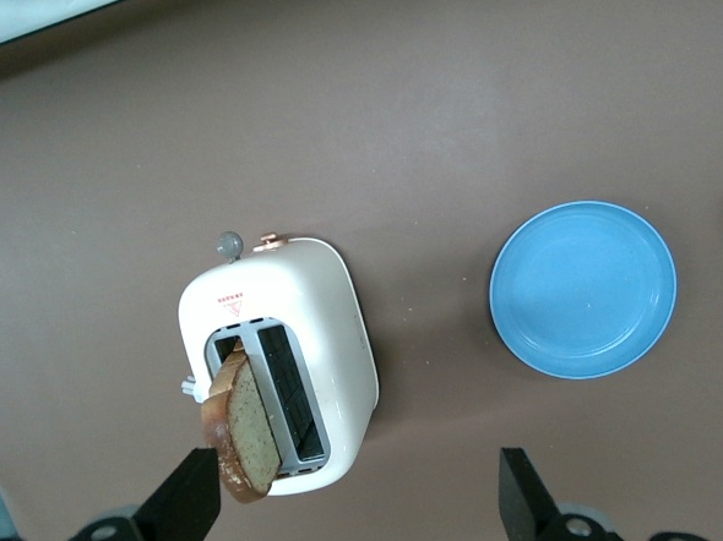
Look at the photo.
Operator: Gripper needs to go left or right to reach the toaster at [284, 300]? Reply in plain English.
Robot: The toaster at [284, 300] lies to the gripper's left.
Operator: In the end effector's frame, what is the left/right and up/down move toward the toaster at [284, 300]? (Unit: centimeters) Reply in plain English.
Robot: The sideways and vertical offset from the gripper's axis to the toaster at [284, 300] is 8.1 cm left and 2.2 cm up.
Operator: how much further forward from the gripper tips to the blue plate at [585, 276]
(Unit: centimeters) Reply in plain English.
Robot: For the fingertips to be even with the blue plate at [585, 276], the arm must advance 37.1 cm.
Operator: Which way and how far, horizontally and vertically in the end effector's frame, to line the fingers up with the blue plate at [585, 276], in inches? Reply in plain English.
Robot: Aligning the claw with the blue plate at [585, 276] in the end effector's frame takes 8.9 in right and 1.3 in up.
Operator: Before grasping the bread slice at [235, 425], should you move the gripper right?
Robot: no
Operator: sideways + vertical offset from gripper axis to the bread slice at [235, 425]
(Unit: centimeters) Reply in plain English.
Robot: To line the gripper up with the bread slice at [235, 425] in its own frame, it should move 11.1 cm left and 6.9 cm down.
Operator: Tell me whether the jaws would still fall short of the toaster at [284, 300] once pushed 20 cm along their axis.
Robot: yes
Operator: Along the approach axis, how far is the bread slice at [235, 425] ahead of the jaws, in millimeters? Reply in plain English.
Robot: The approach-axis offset between the TCP and the bread slice at [235, 425] is 197 mm.
